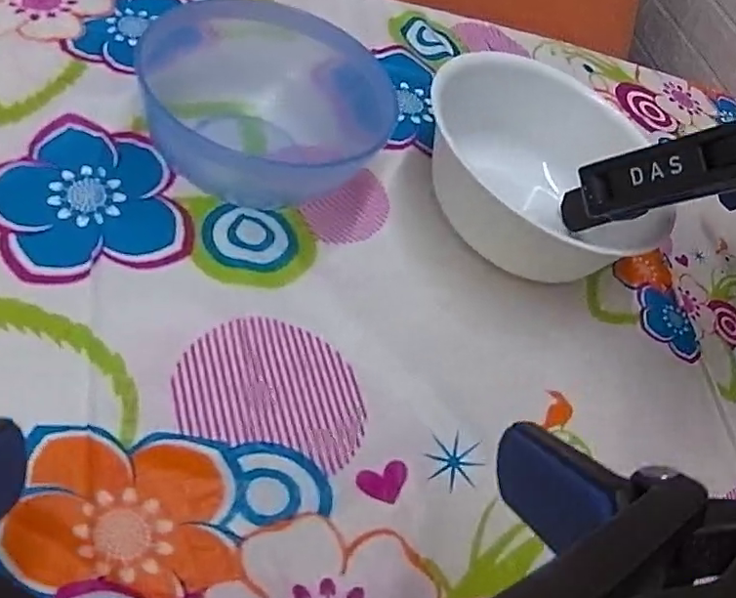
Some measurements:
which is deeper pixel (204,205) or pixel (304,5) Pixel (304,5)
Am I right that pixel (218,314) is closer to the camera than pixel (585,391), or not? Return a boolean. True
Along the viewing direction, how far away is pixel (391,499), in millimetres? 223 millimetres
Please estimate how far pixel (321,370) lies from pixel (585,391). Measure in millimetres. 108 millimetres
